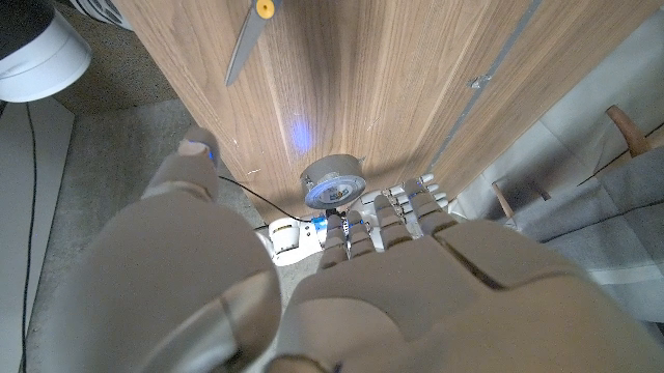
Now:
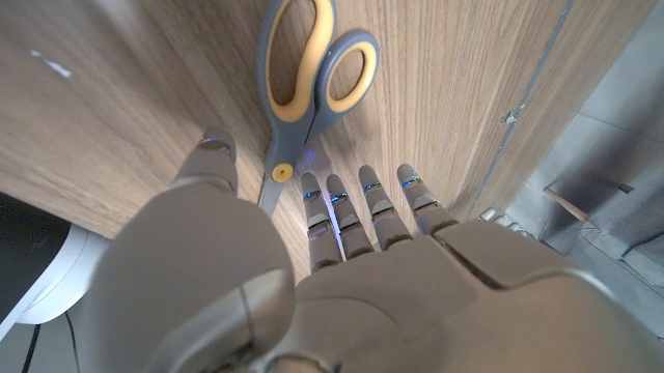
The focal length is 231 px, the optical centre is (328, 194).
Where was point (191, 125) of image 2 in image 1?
out of view
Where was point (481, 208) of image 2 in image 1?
[435, 178]
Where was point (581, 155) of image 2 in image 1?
[528, 160]
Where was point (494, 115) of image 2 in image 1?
[463, 71]
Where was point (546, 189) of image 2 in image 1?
[493, 183]
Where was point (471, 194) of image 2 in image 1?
[428, 154]
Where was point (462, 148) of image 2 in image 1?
[428, 93]
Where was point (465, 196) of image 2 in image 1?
[422, 152]
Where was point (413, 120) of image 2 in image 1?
[389, 31]
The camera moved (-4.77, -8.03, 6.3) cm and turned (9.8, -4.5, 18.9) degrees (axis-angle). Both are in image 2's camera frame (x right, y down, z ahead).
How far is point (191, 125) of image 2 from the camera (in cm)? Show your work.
Same point in image 1: out of view, so can't triangulate
Estimated depth ≈ 14.0 cm
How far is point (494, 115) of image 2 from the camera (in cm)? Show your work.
Same point in image 1: (463, 71)
Lens distortion: small, but non-square pixels can throw off triangulation
Estimated depth ≈ 32.7 cm
